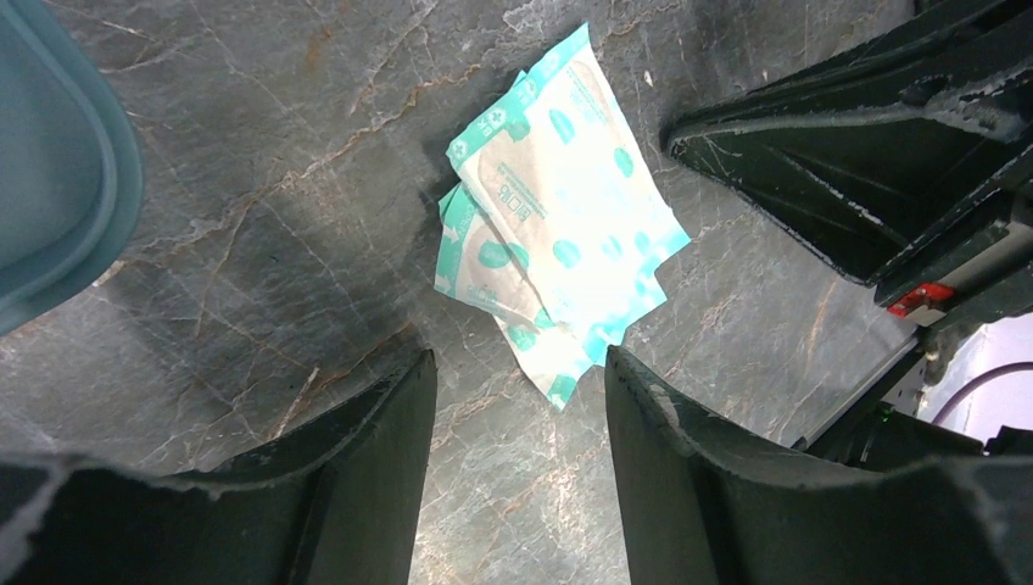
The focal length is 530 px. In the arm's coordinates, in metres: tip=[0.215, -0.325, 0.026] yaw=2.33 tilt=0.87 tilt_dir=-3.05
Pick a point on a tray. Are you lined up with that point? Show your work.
Tray: pixel (48, 183)
Going straight down, the gripper lands at: (484, 343)
Offset right in the picture ~ -0.094 m
Offset up in the picture ~ 0.051 m
Picture right, in the arm's axes = (cos(yaw), sin(yaw)) = (cos(2.33), sin(2.33)) = (-0.688, 0.725)
Picture up, in the arm's axes = (-sin(yaw), cos(yaw)) = (-0.725, -0.688)
Move = offset right * picture right + offset up * picture up = -0.094 * (-0.688, 0.725) + 0.051 * (-0.725, -0.688) = (0.028, -0.103) m
New position = tip + move = (0.215, -0.325) + (0.028, -0.103) = (0.243, -0.428) m
Length of the move = sqrt(0.028**2 + (-0.103)**2) = 0.107 m
Lined up (within 0.02 m)? 0.107 >= 0.02, so no
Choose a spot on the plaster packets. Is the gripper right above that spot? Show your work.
Plaster packets: pixel (559, 232)
Going straight down, the gripper lands at: (484, 343)
Offset right in the picture ~ 0.025 m
Offset up in the picture ~ 0.033 m
Picture right, in the arm's axes = (cos(yaw), sin(yaw)) = (cos(2.33), sin(2.33)) = (-0.688, 0.725)
Picture up, in the arm's axes = (-sin(yaw), cos(yaw)) = (-0.725, -0.688)
Move = offset right * picture right + offset up * picture up = 0.025 * (-0.688, 0.725) + 0.033 * (-0.725, -0.688) = (-0.041, -0.005) m
New position = tip + move = (0.215, -0.325) + (-0.041, -0.005) = (0.174, -0.330) m
Length of the move = sqrt((-0.041)**2 + (-0.005)**2) = 0.041 m
Lined up (within 0.02 m)? 0.041 >= 0.02, so no
